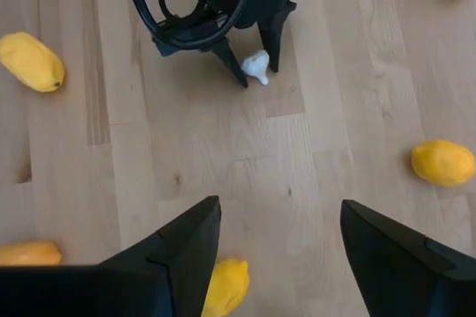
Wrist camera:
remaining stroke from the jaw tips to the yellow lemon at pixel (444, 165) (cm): 18
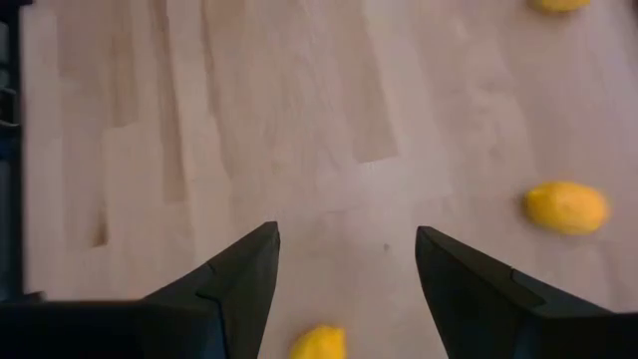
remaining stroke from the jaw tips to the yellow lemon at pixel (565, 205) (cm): 17
